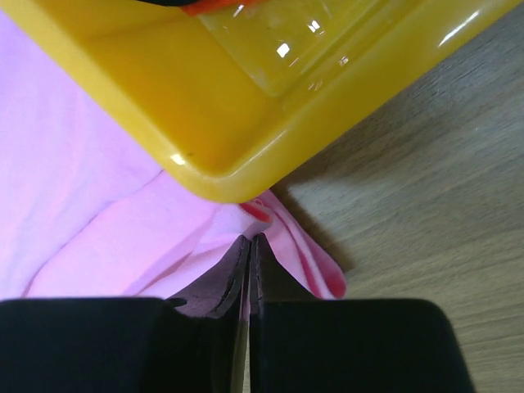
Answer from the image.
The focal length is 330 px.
required lateral move for the pink cloth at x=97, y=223: Left.
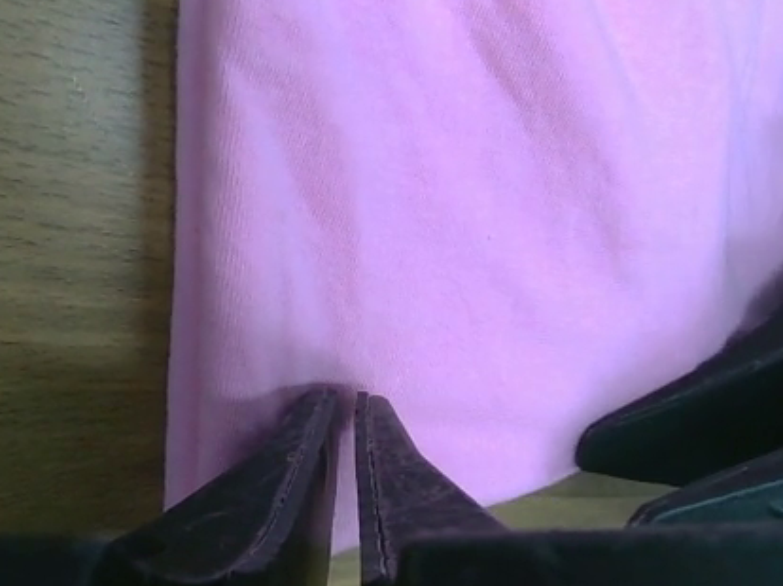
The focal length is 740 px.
required lateral move for the pink cloth at x=528, y=121: Right.
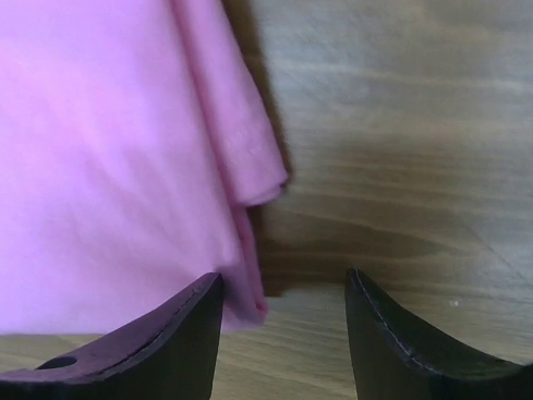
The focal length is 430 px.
required lateral move for the pink cloth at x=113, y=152: Left.
